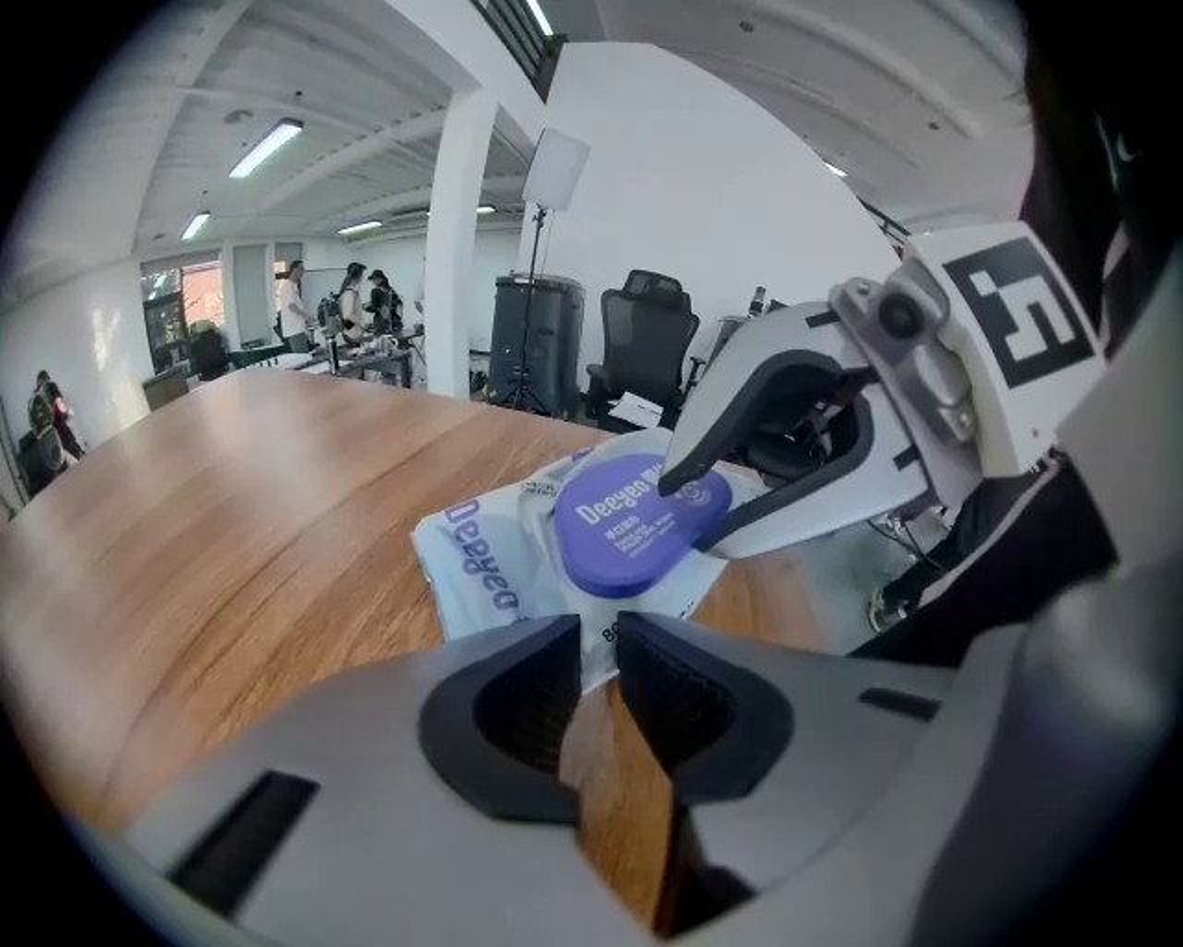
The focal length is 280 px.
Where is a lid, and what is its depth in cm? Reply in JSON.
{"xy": [621, 533], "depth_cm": 12.0}
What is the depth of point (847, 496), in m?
0.08
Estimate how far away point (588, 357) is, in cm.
234.3
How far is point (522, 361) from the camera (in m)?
1.67
